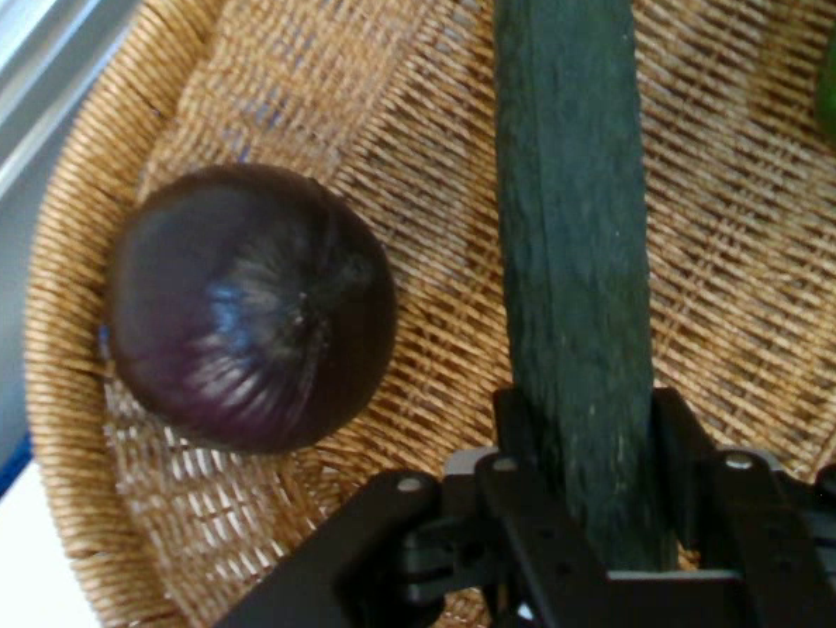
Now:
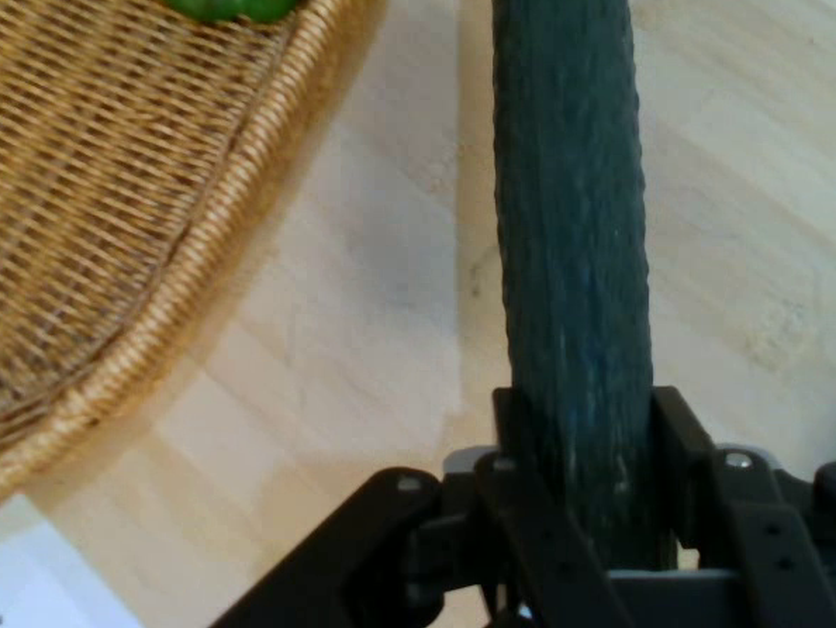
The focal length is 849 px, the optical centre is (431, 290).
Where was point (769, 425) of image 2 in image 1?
out of view
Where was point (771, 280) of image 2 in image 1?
out of view
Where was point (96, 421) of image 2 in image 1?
out of view
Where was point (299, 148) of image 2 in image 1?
out of view
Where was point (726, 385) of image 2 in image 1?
out of view
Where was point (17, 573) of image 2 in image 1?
out of view
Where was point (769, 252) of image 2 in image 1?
out of view
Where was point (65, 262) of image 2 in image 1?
hidden
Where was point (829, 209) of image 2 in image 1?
out of view
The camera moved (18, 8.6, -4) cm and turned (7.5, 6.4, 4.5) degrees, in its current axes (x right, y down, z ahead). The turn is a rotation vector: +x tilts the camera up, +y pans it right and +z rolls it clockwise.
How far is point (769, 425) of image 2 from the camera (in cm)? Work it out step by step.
Same point in image 1: out of view, so can't triangulate
Estimated depth ≈ 26.6 cm
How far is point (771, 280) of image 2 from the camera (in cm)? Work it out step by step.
Same point in image 1: out of view, so can't triangulate
Estimated depth ≈ 27.9 cm
